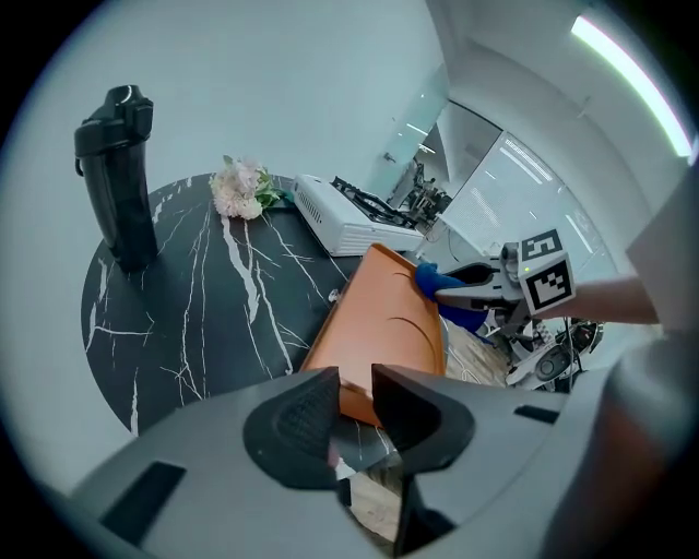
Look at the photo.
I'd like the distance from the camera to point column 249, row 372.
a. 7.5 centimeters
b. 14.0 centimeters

b. 14.0 centimeters

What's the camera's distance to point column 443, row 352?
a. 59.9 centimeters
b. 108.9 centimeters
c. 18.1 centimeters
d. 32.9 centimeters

c. 18.1 centimeters

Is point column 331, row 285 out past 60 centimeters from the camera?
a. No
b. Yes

a. No

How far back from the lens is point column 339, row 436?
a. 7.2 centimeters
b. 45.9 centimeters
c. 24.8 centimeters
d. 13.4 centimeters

d. 13.4 centimeters

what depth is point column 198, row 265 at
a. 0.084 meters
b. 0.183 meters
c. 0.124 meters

b. 0.183 meters

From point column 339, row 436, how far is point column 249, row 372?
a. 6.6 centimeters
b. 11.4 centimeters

b. 11.4 centimeters

